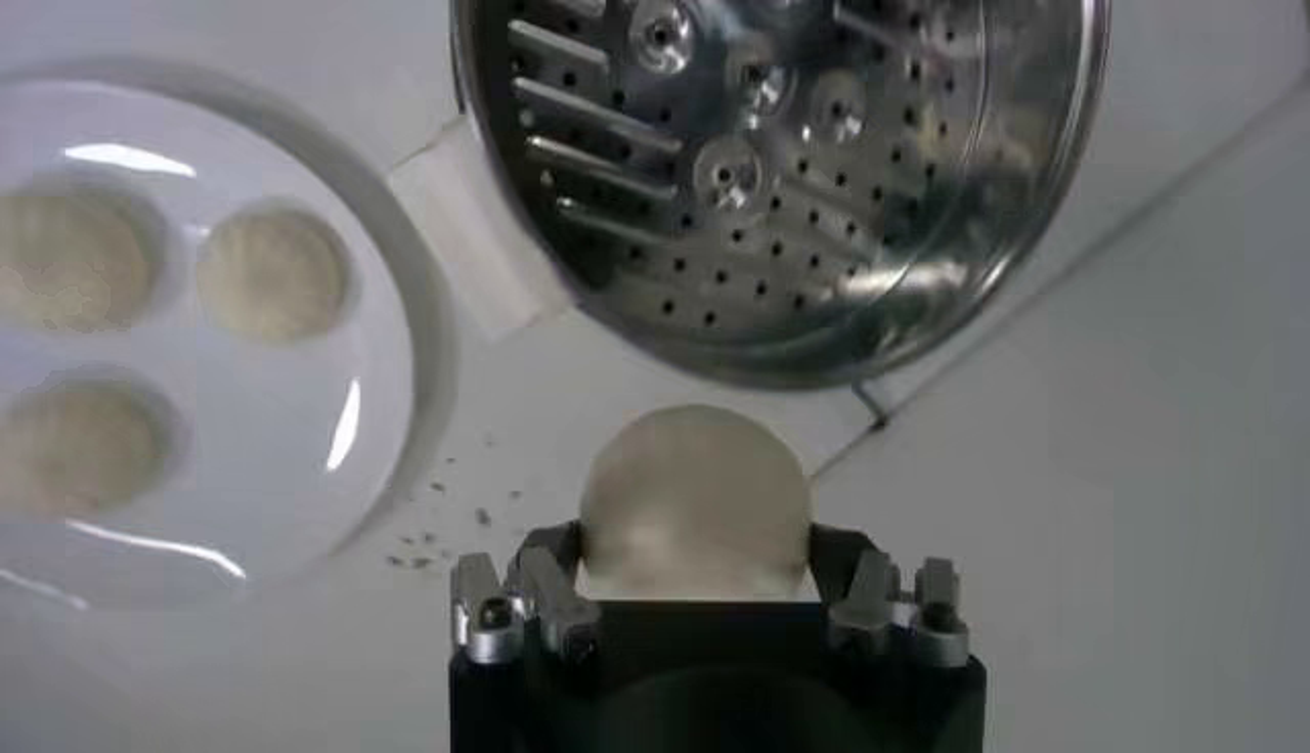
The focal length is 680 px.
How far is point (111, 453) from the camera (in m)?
0.405
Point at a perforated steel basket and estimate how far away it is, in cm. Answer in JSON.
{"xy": [784, 166], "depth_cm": 35.9}
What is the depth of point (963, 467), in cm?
62.4
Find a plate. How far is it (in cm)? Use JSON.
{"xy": [289, 416], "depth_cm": 45.0}
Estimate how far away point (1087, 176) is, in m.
0.603
